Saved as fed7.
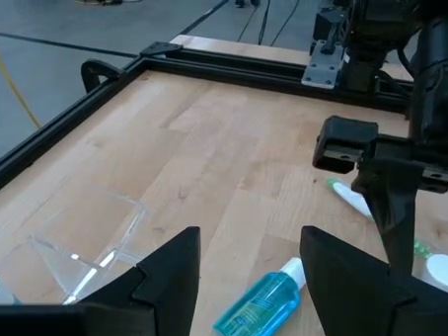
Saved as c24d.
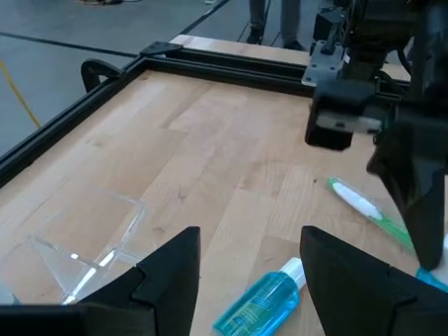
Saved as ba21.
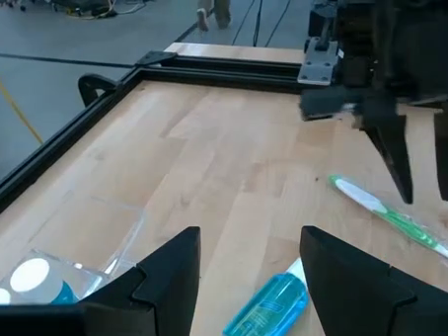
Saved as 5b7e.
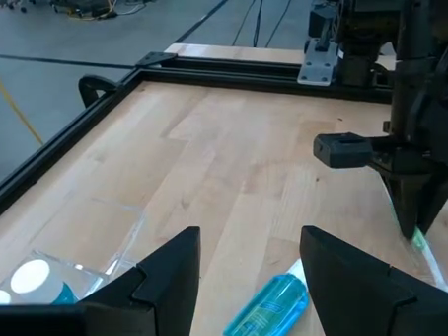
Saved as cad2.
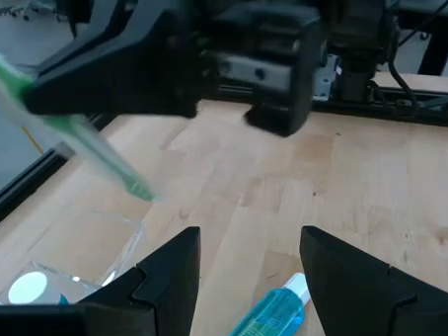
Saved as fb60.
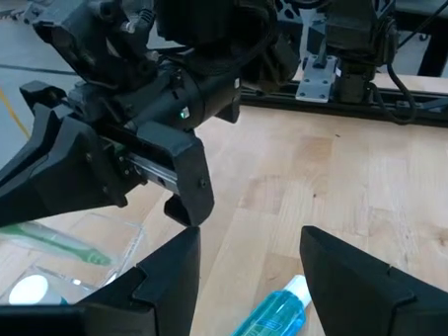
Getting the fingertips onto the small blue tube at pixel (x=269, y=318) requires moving 2.7cm right, 12.6cm down and 9.6cm forward.
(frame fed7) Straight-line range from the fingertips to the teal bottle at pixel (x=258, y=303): 15.2cm.
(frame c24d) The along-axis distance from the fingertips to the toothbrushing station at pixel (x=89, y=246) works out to 16.7cm.
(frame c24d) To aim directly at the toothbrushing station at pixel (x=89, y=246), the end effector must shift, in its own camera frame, down.
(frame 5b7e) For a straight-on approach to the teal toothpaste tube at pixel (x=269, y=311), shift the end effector 2.6cm right and 11.7cm down.
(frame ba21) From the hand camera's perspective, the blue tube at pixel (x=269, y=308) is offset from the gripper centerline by 11.6cm down.
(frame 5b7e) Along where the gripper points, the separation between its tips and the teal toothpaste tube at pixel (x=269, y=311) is 9.4cm.
